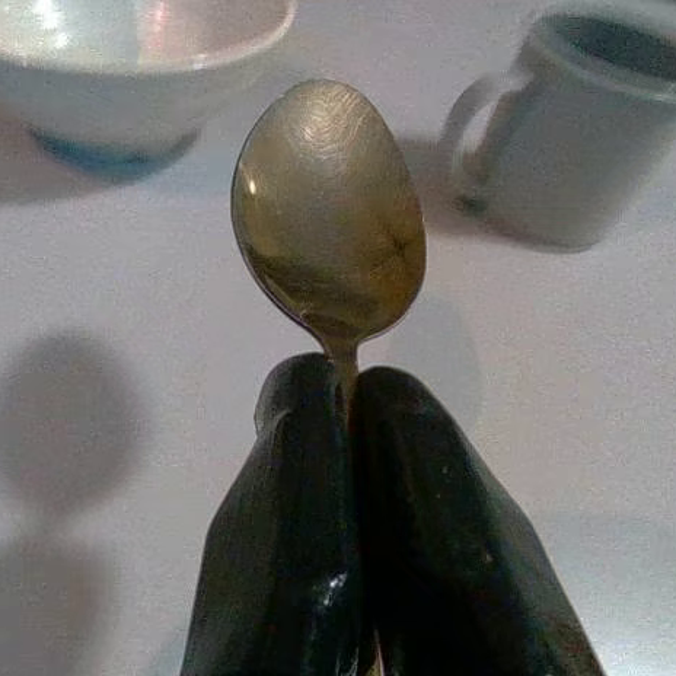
How far does the spoon seen at [331, 217] lie from the point of view of this shot? (in millimetres)
about 118 millimetres
how wide would u say the spoon seen at [331, 217] is
(in millimetres)
about 49 millimetres
